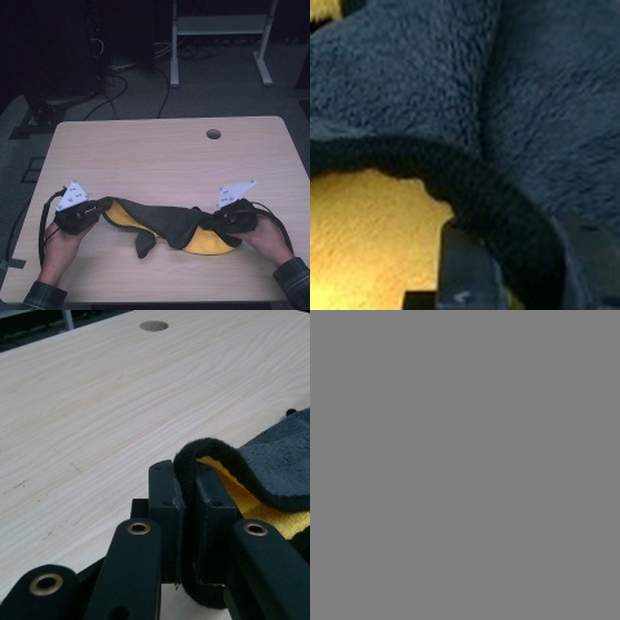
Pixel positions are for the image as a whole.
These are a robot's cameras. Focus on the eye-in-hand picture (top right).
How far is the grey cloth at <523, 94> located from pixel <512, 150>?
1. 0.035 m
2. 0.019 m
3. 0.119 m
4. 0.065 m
2
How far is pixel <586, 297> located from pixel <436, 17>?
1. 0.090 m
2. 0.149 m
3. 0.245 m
1
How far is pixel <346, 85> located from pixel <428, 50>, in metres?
0.020 m
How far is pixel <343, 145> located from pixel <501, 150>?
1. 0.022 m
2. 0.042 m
2
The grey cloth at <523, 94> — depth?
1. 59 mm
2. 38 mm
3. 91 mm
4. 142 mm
4
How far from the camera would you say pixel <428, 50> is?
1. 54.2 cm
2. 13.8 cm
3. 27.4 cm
2
